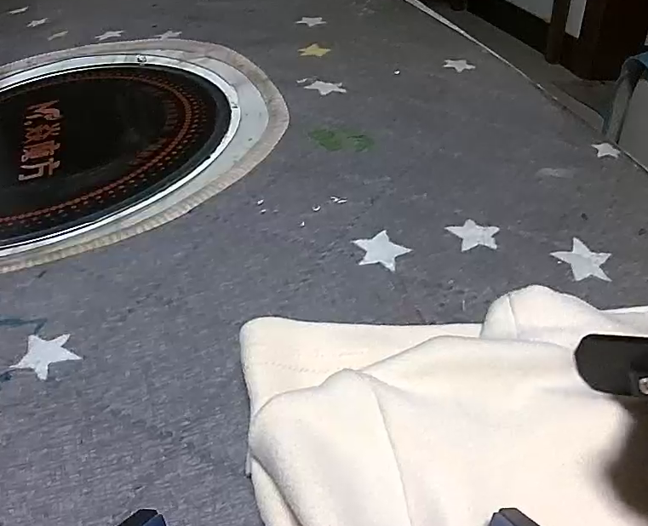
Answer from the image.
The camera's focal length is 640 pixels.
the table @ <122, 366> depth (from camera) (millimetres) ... 213
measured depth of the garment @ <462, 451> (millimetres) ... 159
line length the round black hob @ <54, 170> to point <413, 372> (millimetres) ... 249
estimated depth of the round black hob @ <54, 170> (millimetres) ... 331
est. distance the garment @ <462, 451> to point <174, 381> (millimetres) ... 101
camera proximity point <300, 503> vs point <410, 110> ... point <300, 503>
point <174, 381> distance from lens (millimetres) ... 208
